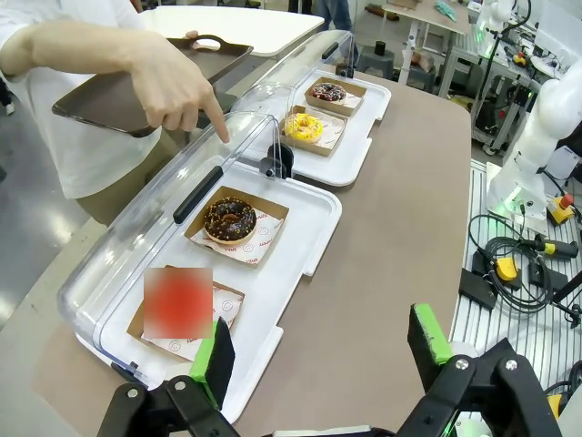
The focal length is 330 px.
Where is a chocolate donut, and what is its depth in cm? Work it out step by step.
Position in the image: (229, 219)
Edges: (204, 219), (256, 219)
Size in the image = 256 − 204 = 52 px
True size ≈ 9.3 cm
Depth = focal length × true size ÷ size in the image = 330 × 9.3 ÷ 52 = 59.0 cm
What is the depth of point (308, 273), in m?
0.517
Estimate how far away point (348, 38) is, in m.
0.783
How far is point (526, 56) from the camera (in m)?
1.760
